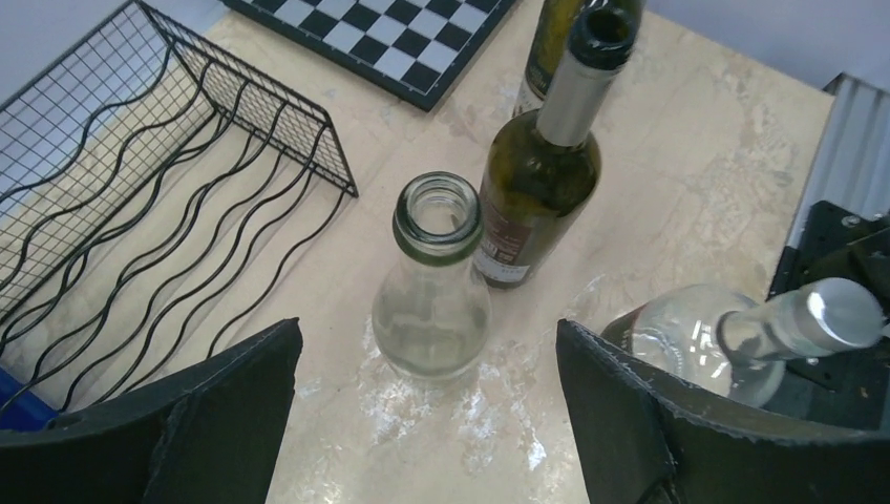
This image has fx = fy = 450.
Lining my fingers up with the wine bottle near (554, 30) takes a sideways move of 8.5 cm to the right.
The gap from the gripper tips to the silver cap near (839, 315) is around 19.4 cm.
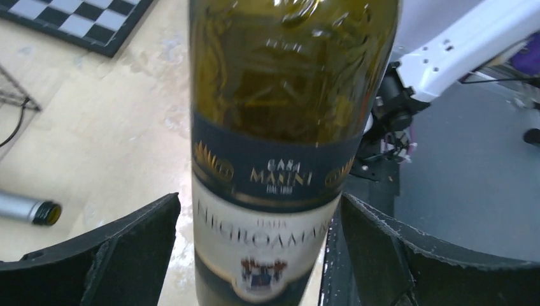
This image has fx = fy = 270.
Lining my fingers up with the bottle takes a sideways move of 1.2 cm to the right.
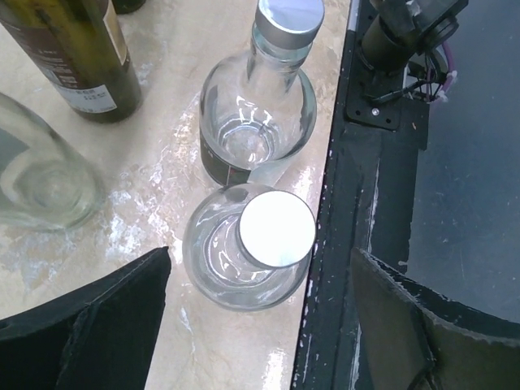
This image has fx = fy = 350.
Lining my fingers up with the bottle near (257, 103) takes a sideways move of 0.6 cm to the left.
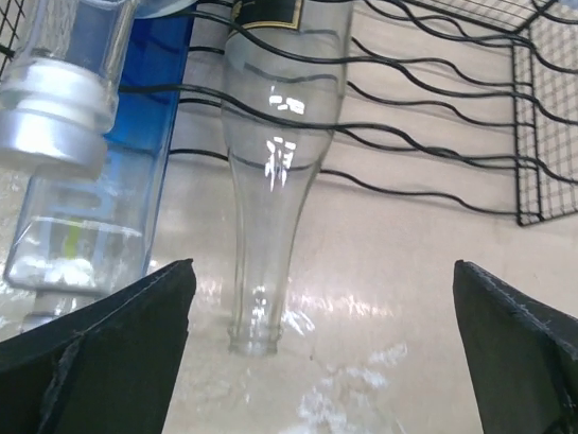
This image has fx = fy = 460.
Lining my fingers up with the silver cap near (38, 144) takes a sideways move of 8.5 cm to the left.
